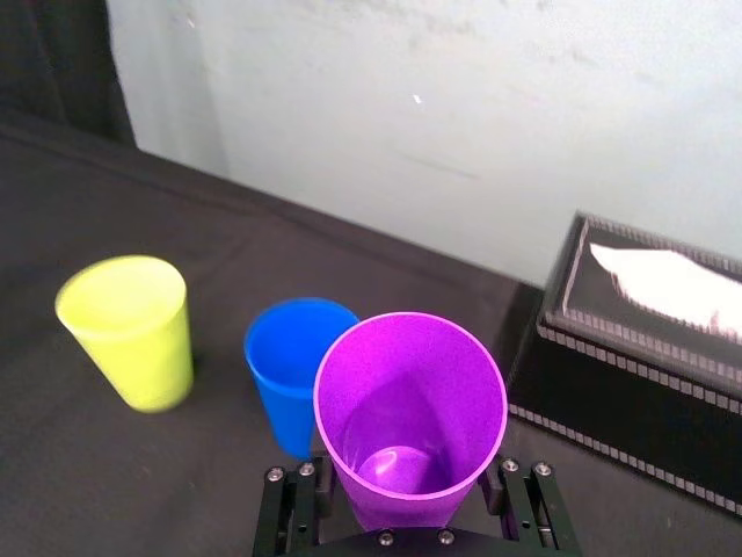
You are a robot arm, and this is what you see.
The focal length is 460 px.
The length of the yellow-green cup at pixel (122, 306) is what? about 9.4 cm
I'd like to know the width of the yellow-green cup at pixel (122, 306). about 6.1 cm
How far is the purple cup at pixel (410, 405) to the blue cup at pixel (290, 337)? about 10.8 cm
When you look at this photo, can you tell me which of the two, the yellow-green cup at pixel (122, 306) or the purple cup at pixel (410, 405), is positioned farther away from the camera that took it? the yellow-green cup
